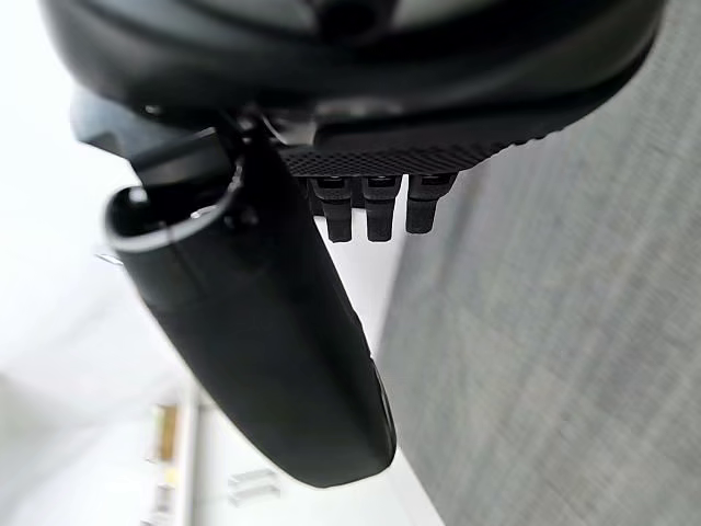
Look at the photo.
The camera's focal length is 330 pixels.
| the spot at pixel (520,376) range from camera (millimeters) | 818 |
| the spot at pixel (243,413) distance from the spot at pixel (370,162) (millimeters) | 63 |
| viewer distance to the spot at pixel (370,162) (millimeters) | 84 |
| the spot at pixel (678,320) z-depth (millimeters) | 548 |
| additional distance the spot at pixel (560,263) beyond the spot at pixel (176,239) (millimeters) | 692 |
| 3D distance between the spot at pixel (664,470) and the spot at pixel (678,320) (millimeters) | 258 |
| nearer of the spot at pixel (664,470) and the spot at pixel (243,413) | spot at pixel (243,413) |
